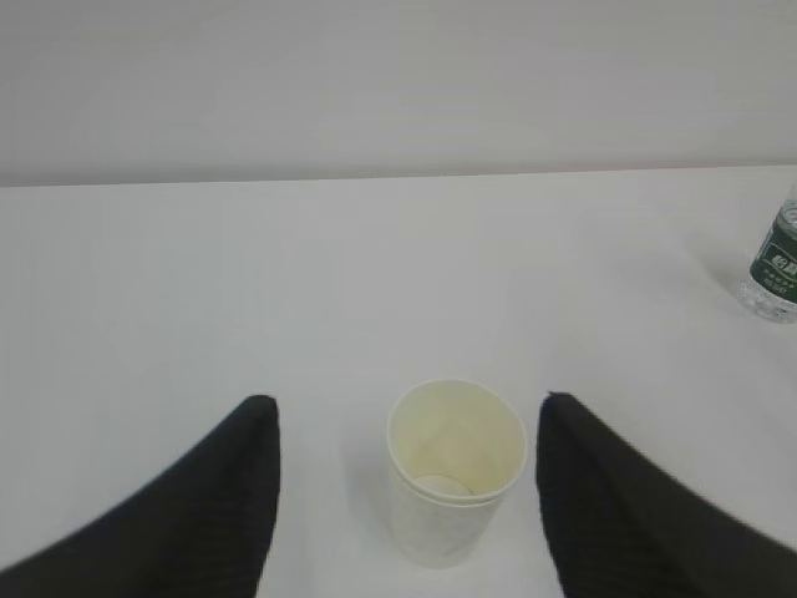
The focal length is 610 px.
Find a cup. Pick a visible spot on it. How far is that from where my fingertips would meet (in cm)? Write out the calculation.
Where the fingertips would meet: pixel (409, 440), depth ≈ 12.0 cm
Cup: pixel (457, 447), depth ≈ 36.2 cm
Forward = object depth - fingertip depth = 36.2 - 12.0 = 24.2 cm
Right of the fingertips ≈ 3.3 cm
Down from the fingertips ≈ 6.8 cm
Distance = sqrt(forward^2 + right^2 + down^2) = sqrt(24.2^2 + 3.3^2 + 6.8^2) = 25.4 cm
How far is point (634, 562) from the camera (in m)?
0.076
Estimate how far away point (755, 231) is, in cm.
64.0
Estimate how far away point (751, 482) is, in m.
0.403
